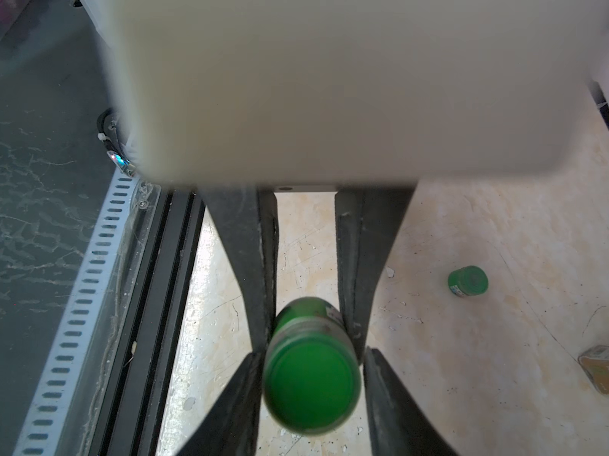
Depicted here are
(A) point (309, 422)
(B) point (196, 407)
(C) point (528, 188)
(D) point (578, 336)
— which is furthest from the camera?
(C) point (528, 188)

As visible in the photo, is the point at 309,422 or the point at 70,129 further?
the point at 70,129

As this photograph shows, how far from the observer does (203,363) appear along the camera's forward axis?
0.981 feet

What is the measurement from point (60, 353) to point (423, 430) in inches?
15.21

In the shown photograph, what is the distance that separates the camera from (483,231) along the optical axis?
377 mm

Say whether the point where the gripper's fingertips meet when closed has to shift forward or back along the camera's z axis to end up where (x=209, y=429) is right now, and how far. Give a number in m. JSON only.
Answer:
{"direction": "back", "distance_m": 0.032}

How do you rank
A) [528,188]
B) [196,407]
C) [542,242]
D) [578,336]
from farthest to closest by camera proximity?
[528,188], [542,242], [578,336], [196,407]

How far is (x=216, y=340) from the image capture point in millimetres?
308

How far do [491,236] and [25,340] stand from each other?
602 millimetres

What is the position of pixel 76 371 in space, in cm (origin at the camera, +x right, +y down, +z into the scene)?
(-24.7, 14.5, 28.9)

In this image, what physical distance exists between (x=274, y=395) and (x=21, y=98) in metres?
0.58

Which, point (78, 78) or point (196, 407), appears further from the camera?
point (78, 78)

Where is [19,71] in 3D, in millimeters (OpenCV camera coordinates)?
(-461, -237, 417)

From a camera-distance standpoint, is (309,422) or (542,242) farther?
(542,242)

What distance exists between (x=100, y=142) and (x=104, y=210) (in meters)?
0.11

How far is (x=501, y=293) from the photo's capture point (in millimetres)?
346

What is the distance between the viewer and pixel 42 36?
445 millimetres

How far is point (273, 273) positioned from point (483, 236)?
388 millimetres

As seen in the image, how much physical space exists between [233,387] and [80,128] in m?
0.48

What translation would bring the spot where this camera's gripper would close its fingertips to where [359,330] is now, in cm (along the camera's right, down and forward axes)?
(1.8, -1.1, 0.1)

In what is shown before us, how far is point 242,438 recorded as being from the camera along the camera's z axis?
0.08 meters

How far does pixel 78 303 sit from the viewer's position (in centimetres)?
31.1

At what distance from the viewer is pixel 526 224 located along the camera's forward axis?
384mm

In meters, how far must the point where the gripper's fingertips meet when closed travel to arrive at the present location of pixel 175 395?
0.27

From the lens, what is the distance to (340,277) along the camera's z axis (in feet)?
0.35

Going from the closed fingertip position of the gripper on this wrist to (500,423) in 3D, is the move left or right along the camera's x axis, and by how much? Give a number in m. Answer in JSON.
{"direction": "right", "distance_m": 0.221}

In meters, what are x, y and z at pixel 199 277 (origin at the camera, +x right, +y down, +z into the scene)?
(-0.133, 0.057, 0.331)
